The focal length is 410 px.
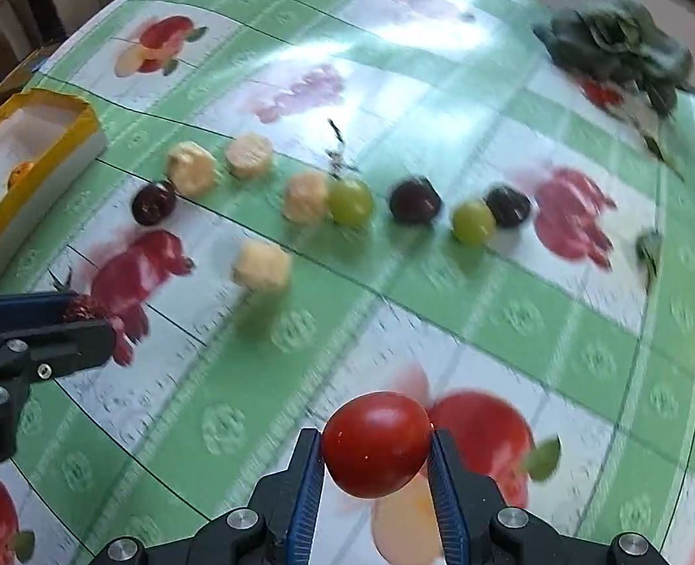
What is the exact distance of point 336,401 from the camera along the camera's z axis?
0.585 ft

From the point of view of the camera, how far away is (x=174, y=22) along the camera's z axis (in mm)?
330

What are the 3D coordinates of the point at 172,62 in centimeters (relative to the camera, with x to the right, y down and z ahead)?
(-16.6, -21.5, 32.1)

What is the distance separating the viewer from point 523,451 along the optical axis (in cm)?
16.4

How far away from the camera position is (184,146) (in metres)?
0.225

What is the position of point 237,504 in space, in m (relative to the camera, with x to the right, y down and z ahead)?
(-0.050, 0.096, 0.154)

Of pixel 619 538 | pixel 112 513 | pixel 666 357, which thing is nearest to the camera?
pixel 619 538

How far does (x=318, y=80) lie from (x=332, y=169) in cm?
11.2

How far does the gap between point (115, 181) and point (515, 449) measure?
305mm

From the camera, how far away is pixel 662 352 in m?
0.186

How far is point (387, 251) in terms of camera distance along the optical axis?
218 millimetres

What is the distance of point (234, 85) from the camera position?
305 mm

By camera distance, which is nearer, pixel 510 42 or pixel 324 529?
pixel 324 529

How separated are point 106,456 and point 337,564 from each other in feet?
0.406

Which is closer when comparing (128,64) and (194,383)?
(194,383)

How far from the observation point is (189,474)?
0.161 meters

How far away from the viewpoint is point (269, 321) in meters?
0.198

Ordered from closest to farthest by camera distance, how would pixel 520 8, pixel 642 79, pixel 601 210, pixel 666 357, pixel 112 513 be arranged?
pixel 112 513, pixel 666 357, pixel 601 210, pixel 642 79, pixel 520 8

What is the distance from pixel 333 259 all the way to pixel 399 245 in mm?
37

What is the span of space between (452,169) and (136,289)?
0.206 metres

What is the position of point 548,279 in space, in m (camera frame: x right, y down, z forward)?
(0.113, -0.004, 0.211)
